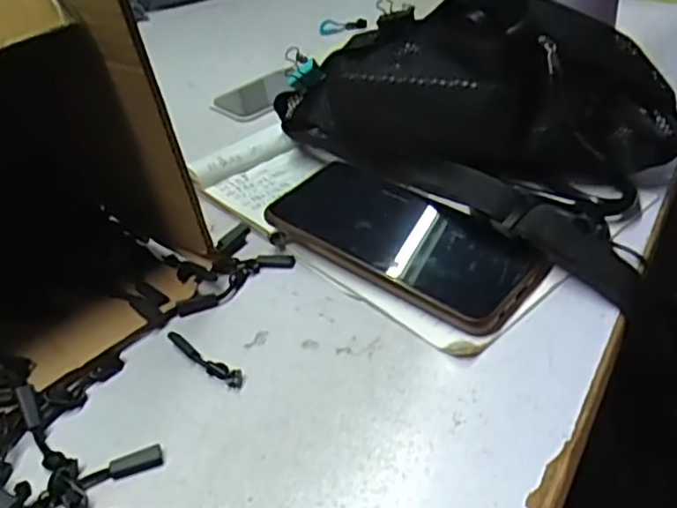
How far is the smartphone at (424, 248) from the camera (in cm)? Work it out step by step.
Edge pixels: (298, 184), (521, 303)
Physical span parallel to the image plane ≈ 15.2 cm
Span in the image = √((521 - 298)² + (303 - 184)²) = 253 px
Focal length ≈ 640 px
Distance from the camera = focal length × physical span / span in the image = 640 × 15.2 / 253 = 38.5 cm
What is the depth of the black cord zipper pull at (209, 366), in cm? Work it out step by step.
Edge pixels: (168, 337), (243, 381)
Physical span parallel to the image plane ≈ 4.7 cm
Span in the image = √((243 - 168)² + (381 - 337)²) = 87 px
Distance from the camera = focal length × physical span / span in the image = 640 × 4.7 / 87 = 34.6 cm
